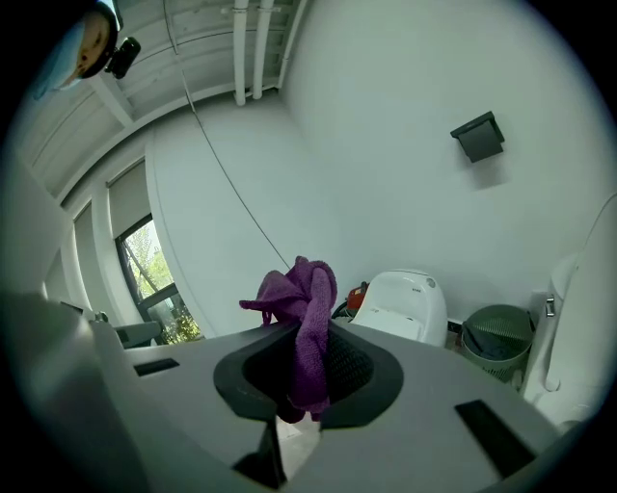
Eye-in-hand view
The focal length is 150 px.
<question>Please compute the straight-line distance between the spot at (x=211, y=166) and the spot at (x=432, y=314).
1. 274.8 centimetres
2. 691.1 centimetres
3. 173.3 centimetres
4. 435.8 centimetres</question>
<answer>3</answer>
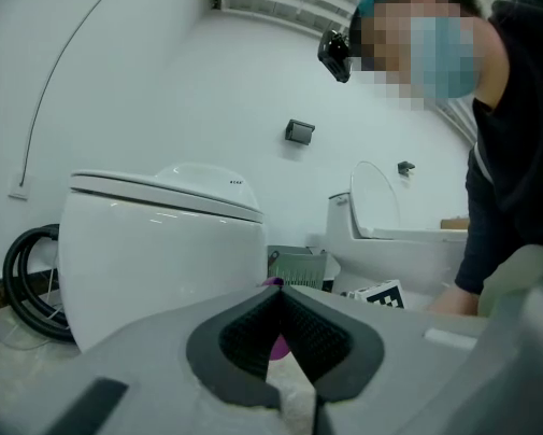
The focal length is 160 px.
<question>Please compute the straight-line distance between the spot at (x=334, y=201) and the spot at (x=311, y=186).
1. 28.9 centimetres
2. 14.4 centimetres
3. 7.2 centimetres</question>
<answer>1</answer>
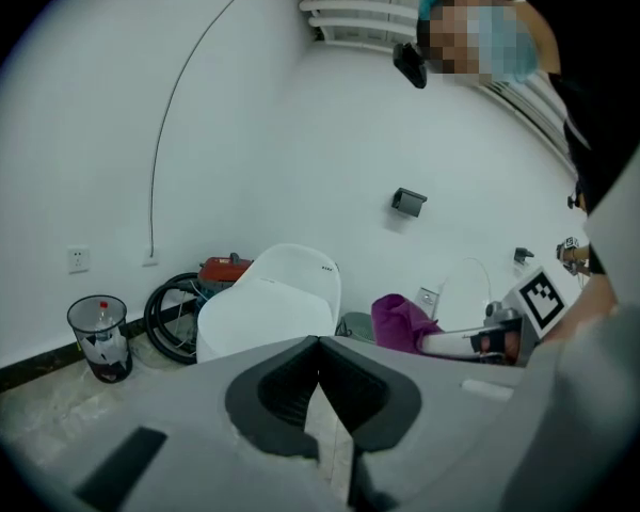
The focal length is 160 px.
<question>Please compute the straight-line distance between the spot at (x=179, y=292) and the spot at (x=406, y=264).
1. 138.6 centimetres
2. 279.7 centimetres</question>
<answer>1</answer>
